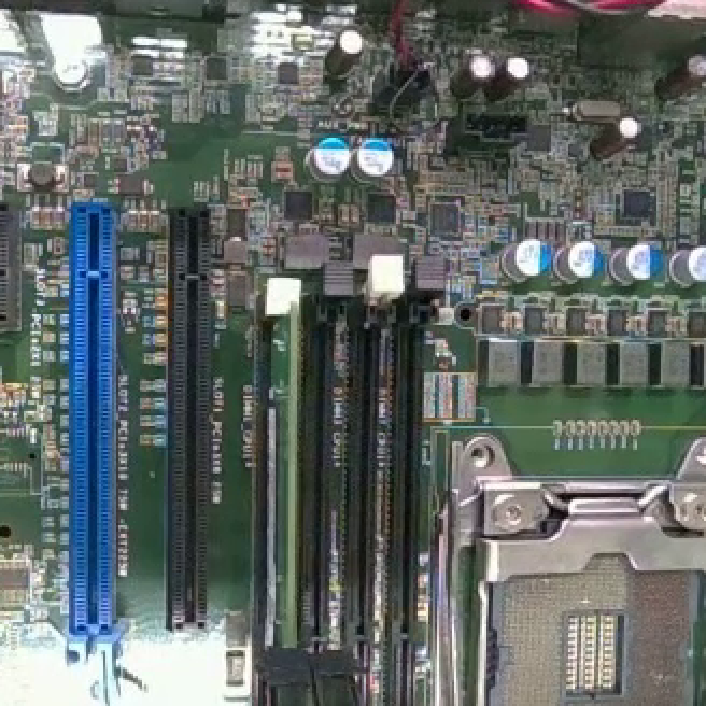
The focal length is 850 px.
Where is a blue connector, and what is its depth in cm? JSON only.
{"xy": [91, 218], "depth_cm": 17.7}
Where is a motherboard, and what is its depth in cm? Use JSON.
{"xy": [33, 388], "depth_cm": 18.4}
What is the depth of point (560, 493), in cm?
19.6
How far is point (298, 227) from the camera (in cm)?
18.9
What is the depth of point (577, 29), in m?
0.190
